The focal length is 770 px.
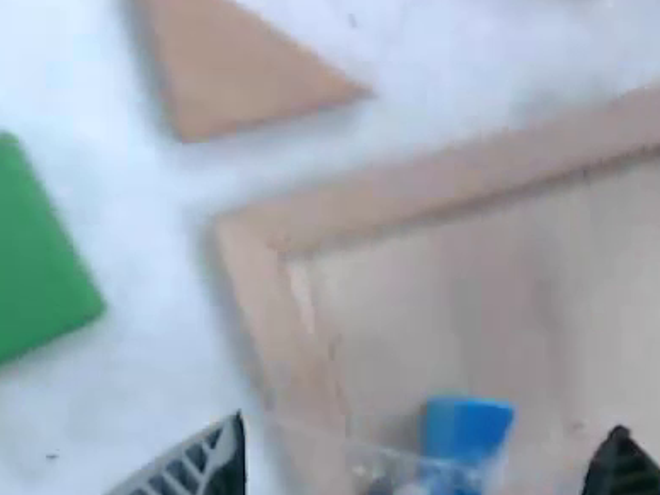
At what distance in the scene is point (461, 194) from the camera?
0.144 m

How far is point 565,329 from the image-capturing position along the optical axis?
0.151 m

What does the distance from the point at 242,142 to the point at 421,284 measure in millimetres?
43

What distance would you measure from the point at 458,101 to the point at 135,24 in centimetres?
5.9

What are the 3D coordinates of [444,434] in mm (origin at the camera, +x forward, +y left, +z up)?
(149, -22, -36)

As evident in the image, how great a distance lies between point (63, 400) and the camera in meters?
0.147

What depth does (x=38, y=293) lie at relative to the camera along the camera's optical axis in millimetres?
134

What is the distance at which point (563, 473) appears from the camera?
0.508 feet

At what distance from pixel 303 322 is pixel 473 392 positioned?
0.120ft

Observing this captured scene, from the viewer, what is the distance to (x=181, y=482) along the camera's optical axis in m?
0.107

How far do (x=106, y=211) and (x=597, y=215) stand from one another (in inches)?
3.61

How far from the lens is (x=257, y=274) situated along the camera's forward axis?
14.1cm

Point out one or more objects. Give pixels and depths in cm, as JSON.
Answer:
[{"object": "tray", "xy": [256, 296], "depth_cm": 14.2}]

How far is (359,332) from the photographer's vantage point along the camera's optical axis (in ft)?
0.480

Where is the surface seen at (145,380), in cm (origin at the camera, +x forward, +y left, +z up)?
(14.7, 3.6, -2.6)
